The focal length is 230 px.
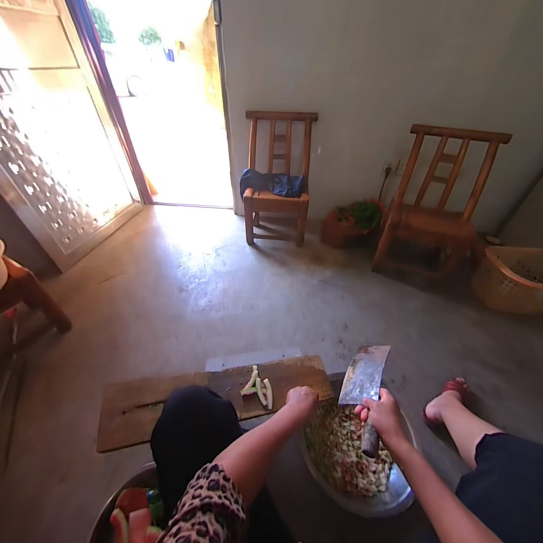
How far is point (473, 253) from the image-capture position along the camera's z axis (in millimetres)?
1470

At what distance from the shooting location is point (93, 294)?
1.208 m

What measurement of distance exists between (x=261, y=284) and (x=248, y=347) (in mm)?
372

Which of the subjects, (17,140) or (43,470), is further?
(17,140)

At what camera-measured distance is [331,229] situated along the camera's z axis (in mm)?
1450

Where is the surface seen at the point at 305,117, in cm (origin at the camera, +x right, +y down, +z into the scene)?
(19.3, -88.0, 132.9)

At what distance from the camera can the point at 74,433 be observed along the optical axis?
29.54 inches

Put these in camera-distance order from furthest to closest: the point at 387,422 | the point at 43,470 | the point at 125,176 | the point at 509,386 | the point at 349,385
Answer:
1. the point at 125,176
2. the point at 509,386
3. the point at 43,470
4. the point at 349,385
5. the point at 387,422

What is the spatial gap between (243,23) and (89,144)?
1.091 meters

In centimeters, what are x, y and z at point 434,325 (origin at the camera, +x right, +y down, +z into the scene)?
(74.3, 24.6, 106.4)

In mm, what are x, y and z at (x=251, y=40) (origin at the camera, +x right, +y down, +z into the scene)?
(-107, -1247, 1259)

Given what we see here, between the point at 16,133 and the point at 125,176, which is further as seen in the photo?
the point at 125,176

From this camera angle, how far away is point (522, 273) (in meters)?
1.314

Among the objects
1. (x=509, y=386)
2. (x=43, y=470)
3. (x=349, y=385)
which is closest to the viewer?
(x=349, y=385)

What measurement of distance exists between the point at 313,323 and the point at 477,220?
5.305 feet

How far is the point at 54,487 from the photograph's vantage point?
668mm

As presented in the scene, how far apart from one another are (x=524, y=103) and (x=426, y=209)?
90.3 centimetres

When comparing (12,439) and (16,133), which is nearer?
(12,439)

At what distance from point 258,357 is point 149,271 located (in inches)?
36.46

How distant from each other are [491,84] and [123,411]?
247.6 centimetres

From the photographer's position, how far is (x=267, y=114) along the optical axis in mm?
1329

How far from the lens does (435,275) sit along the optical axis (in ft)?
4.370

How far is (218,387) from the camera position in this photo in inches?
26.48
